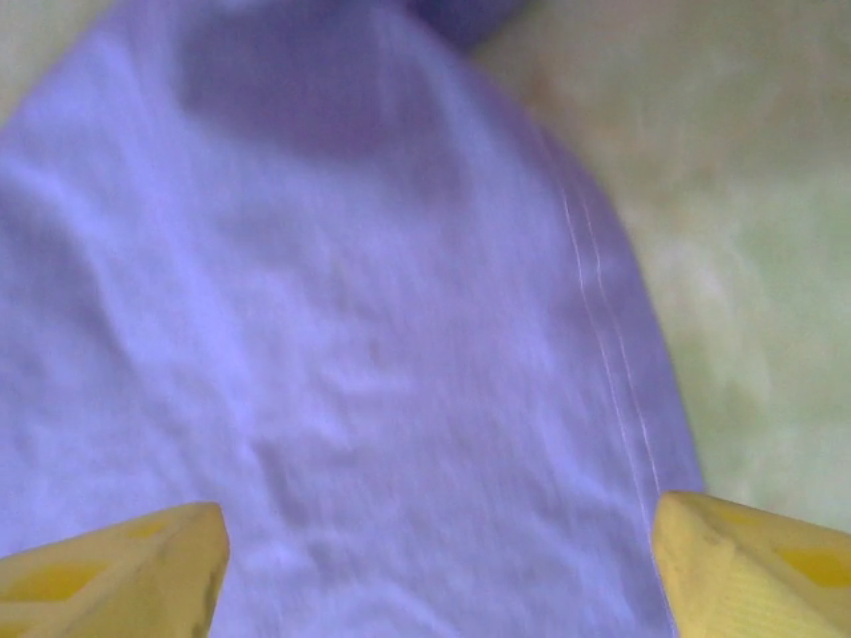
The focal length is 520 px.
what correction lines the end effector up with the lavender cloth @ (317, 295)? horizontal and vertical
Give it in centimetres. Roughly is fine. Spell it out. left four centimetres, then up one centimetre
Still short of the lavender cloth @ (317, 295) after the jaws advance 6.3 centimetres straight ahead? yes
